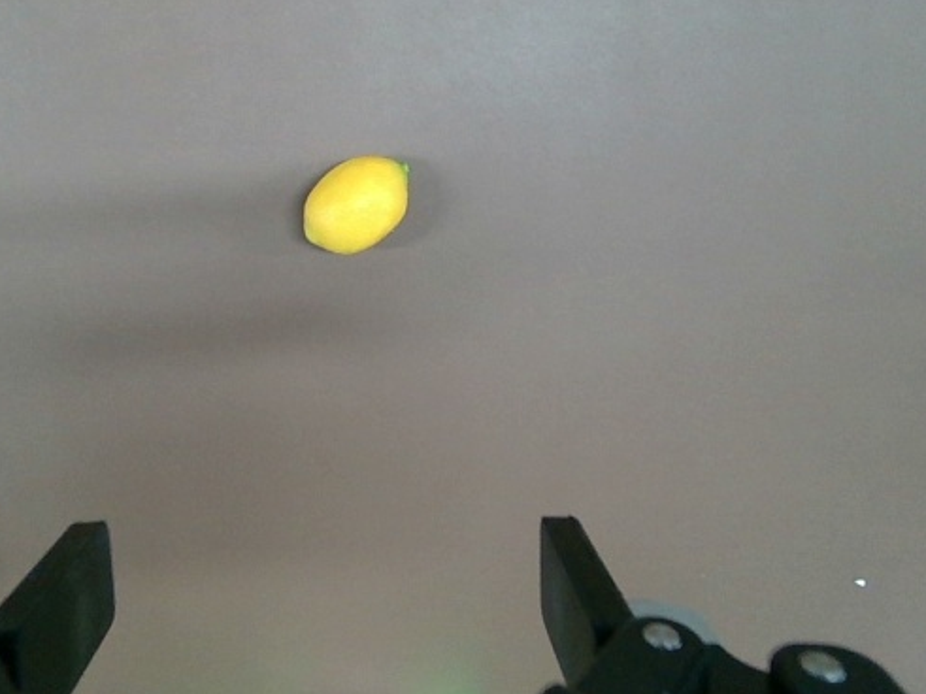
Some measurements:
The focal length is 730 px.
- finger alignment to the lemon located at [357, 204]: right: 1 millimeter, up: 59 millimeters
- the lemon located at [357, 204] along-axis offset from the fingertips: 379 millimeters
